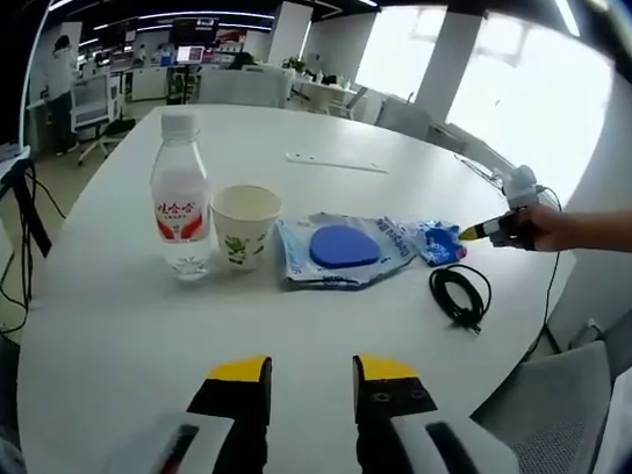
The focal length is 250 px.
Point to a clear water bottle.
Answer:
[180, 199]

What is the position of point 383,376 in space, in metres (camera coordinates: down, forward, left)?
(0.057, 0.086, -0.028)

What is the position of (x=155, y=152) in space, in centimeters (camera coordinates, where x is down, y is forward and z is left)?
(-19.8, 44.9, 36.5)

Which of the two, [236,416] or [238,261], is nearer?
[236,416]

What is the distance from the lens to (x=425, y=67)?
97.67 inches

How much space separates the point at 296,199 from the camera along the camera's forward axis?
1.384 feet

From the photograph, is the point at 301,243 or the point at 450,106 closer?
the point at 301,243

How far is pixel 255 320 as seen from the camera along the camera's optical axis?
23.0 cm

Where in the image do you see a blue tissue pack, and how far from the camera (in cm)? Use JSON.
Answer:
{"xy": [437, 242], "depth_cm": 41.6}

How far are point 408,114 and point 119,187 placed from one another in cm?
239.1

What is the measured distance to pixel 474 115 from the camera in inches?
83.64

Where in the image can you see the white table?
[108, 334]

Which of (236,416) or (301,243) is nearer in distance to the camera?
(236,416)

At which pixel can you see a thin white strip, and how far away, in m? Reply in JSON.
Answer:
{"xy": [335, 160], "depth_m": 0.615}

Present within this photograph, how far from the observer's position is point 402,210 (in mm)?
500

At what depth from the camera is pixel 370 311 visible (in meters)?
0.275

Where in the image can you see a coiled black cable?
(459, 293)

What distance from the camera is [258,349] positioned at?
207 millimetres

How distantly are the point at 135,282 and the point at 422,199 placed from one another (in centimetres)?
62.1

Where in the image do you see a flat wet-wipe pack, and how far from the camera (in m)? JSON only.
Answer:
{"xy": [340, 249], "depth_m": 0.331}

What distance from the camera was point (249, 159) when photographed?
1.653 ft

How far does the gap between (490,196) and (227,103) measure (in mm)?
1311

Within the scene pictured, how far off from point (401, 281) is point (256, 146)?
45.9 cm
